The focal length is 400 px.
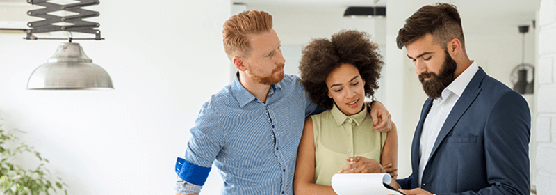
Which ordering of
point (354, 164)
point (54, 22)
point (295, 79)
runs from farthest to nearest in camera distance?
point (54, 22) > point (295, 79) > point (354, 164)

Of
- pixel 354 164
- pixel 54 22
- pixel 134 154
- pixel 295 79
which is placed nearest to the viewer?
pixel 354 164

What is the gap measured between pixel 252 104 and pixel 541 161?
1.03m

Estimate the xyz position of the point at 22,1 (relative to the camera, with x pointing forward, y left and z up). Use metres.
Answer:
(3.90, 2.49, 0.93)

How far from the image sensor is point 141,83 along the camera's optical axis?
396cm

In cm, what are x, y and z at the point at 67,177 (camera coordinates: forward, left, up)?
(407, 214, -81)

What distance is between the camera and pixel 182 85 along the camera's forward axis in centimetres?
393

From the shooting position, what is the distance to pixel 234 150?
161cm

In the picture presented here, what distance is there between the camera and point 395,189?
104 centimetres

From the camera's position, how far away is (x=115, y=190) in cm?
406

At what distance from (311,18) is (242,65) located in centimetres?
236

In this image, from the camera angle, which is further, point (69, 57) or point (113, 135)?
point (113, 135)

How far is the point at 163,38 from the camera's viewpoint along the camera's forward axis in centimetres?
393

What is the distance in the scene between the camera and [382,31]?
3676 millimetres

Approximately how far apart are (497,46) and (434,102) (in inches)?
42.8

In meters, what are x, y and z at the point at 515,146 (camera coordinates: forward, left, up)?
(1.09, -0.64, -0.13)

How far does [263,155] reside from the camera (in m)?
1.60

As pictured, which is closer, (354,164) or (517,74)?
(354,164)

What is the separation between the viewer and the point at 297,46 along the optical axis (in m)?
3.72

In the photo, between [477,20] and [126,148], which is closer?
[477,20]

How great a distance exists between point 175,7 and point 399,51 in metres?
2.16

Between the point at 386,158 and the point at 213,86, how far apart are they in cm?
263

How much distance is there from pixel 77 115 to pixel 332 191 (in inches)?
134
